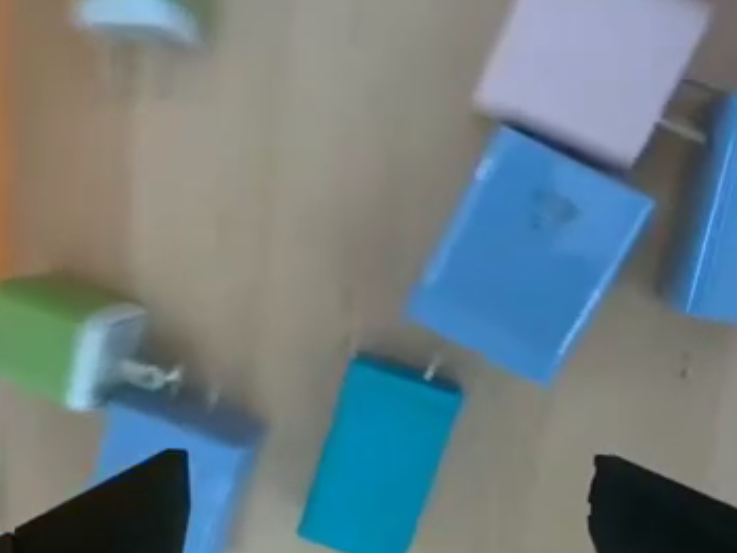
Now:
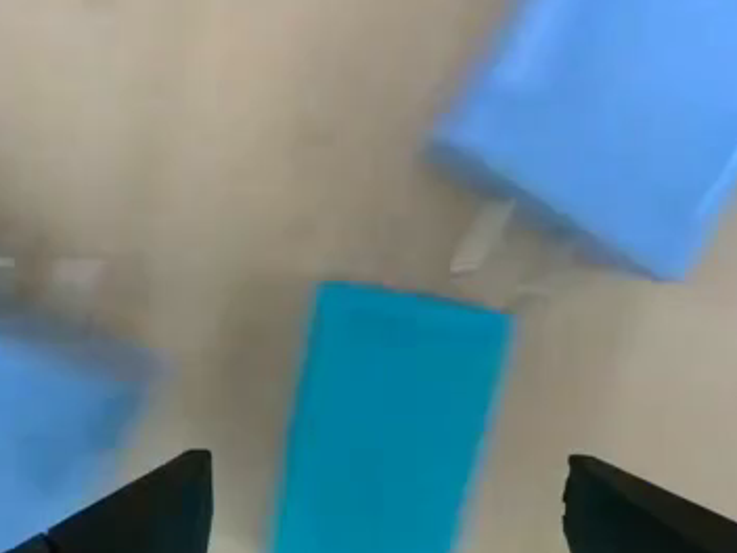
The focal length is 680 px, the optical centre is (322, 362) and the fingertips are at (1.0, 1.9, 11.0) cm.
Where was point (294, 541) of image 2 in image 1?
[321, 507]
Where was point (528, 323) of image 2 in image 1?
[475, 400]
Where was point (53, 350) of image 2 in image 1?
[206, 427]
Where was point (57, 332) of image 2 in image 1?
[205, 415]
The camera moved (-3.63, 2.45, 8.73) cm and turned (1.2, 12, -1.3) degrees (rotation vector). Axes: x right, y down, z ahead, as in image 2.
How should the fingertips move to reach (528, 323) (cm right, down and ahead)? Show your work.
Match in image 1: (475, 400)
Lens distortion: small
Without the rotation = (475, 400) rotated by (-1.2, -12, 1.3) degrees = (329, 415)
Shift in x = 329 - 528 = -199 px
Pixels from centre = 329 - 322 = 7 px
Depth = (focal length * move right - pixels from centre * move ahead) / shift = (680 * (-3.63) - 7 * 8.73) / (-199) = (-2468.4 - 61.11) / (-199) = -2529.51 / (-199) = 12.7 cm
Right of the camera = (x - centre x) * depth / focal length = (528 - 322) * 12.7 / 680 = 3.8 cm
Down from the camera = (y - centre y) * depth / focal length = (323 - 362) * 12.7 / 680 = -0.7 cm
Offset = (right, down, depth) - fingertips = (3.8, -0.7, 12.7) - (1.0, 1.9, 11.0) = (2.8, -2.6, 1.7) cm
Between the fingers? no
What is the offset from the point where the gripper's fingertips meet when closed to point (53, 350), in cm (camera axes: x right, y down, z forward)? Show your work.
Match in image 1: (206, 427)
Lens distortion: small
Without the rotation = (206, 427) rotated by (-1.2, -12, 1.3) degrees = (49, 441)
Shift in y = 441 - 350 = 91 px
Pixels from centre = 441 - 362 = 79 px
Depth = (focal length * move down - pixels from centre * move ahead) / shift = (680 * 2.45 - 79 * 8.73) / 91 = (1666 - 689.67) / 91 = 976.33 / 91 = 10.7 cm
Right of the camera = (x - centre x) * depth / focal length = (53 - 322) * 10.7 / 680 = -4.2 cm
Down from the camera = (y - centre y) * depth / focal length = (350 - 362) * 10.7 / 680 = -0.2 cm
Offset = (right, down, depth) - fingertips = (-4.2, -0.2, 10.7) - (1.0, 1.9, 11.0) = (-5.2, -2.1, -0.3) cm
Between the fingers? no
